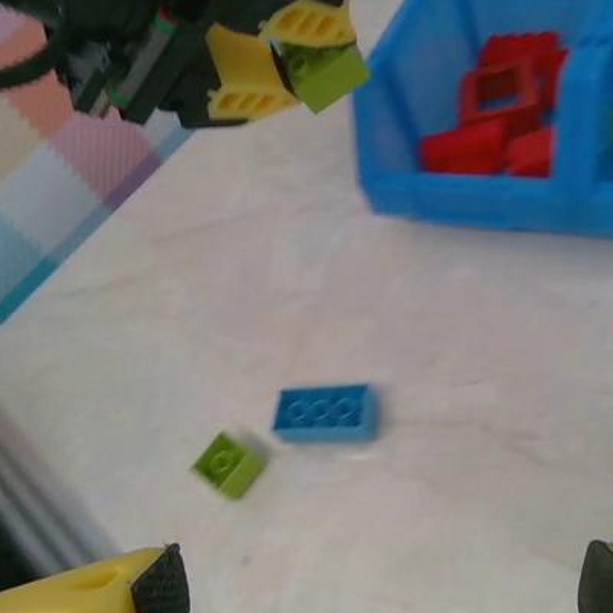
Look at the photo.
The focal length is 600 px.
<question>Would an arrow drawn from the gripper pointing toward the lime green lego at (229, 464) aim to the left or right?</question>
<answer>left</answer>
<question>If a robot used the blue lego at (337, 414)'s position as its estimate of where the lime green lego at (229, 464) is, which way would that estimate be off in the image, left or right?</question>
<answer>right</answer>
